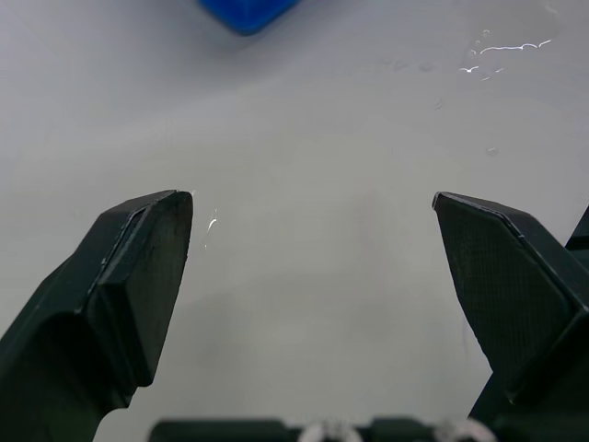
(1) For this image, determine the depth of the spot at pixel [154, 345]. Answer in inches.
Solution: Approximately 2.7 inches.
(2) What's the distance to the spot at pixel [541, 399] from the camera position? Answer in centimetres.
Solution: It's 6.1 centimetres away.
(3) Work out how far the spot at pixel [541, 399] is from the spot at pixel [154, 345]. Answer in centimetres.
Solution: My estimate is 6.9 centimetres.
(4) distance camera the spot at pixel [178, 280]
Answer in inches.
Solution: It's roughly 3.4 inches from the lens.
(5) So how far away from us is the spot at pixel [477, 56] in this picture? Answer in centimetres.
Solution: Approximately 17.0 centimetres.
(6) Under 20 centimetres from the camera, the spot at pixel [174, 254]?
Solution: yes
